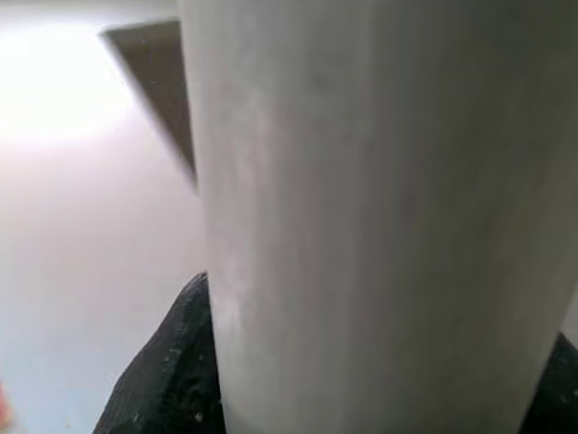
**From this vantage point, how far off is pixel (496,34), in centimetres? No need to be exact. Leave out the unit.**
5

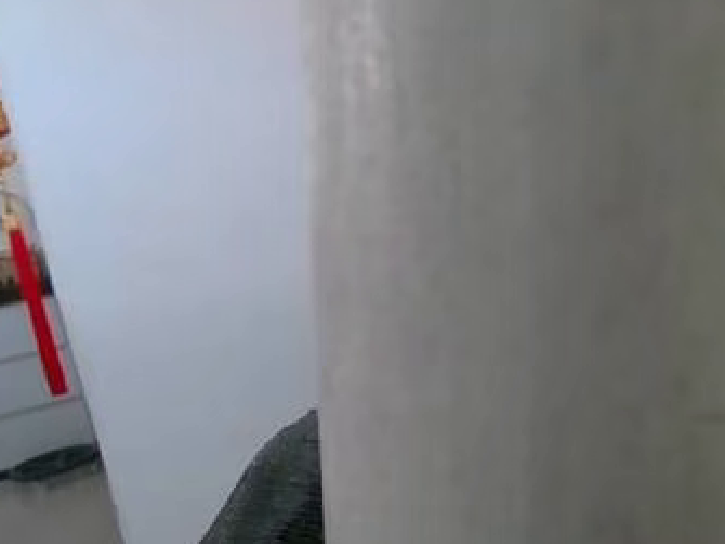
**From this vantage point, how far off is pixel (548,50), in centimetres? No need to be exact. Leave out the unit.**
5

